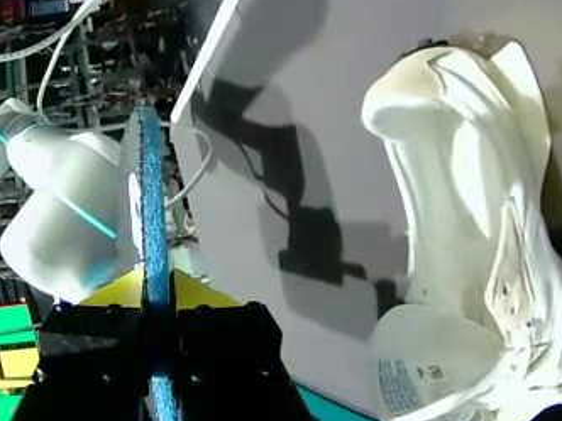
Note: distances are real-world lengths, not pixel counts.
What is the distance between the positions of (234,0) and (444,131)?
0.406m

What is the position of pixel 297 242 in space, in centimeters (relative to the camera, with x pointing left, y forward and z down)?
(-2.3, 50.3, 4.5)

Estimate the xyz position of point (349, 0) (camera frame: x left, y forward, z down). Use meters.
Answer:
(-0.077, 0.296, -0.189)

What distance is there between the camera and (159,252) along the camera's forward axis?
0.096m

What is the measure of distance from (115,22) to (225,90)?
2.287 meters

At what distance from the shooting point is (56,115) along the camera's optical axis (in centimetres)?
189.4

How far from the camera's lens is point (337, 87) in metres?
0.353

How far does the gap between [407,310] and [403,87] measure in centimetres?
11.1

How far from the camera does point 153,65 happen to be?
8.821ft

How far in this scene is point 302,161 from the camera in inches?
17.47

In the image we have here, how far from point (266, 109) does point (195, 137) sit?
32.6cm

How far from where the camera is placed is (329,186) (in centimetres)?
41.2

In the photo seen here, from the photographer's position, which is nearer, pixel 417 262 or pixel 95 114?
pixel 417 262

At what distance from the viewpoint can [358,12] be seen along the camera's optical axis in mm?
293

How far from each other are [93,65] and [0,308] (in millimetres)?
5169

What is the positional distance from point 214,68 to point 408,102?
51.6cm

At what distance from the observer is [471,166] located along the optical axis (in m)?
0.213

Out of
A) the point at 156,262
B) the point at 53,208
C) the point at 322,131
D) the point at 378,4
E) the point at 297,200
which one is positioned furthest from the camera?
the point at 297,200

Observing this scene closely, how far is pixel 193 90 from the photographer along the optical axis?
71.3 cm

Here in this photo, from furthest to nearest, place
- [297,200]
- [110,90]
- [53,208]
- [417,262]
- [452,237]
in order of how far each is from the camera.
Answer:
[110,90] → [297,200] → [53,208] → [452,237] → [417,262]

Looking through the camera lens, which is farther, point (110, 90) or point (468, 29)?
point (110, 90)

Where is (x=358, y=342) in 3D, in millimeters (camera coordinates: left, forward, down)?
(-104, 421, 164)

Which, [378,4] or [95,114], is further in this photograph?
[95,114]
